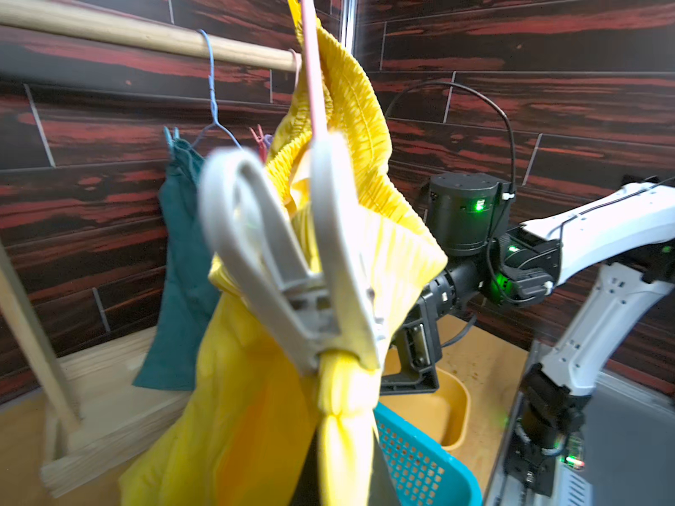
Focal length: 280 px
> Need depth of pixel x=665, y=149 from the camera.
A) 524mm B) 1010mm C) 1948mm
A
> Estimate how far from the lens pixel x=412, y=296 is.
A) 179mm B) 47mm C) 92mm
C
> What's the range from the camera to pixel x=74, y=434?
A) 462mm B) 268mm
A
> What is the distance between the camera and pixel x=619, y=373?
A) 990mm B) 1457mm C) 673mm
C
